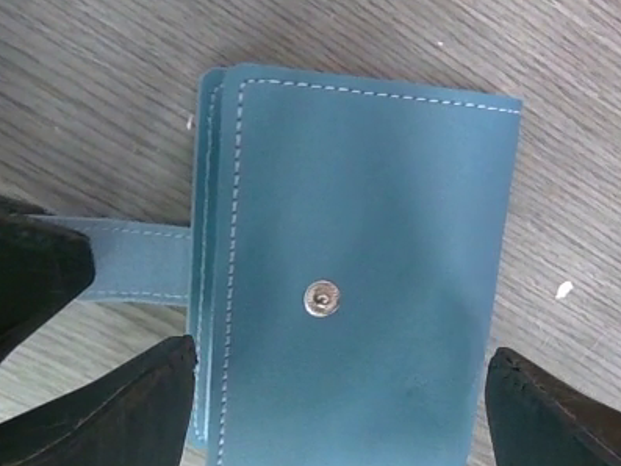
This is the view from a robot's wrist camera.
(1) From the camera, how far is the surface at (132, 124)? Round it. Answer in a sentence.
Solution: The camera is separated from the surface at (132, 124) by 16 cm.
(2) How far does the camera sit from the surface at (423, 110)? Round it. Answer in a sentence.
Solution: The distance from the camera to the surface at (423, 110) is 14 cm.
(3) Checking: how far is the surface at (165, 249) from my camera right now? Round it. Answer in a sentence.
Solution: The depth at the surface at (165, 249) is 16 cm.
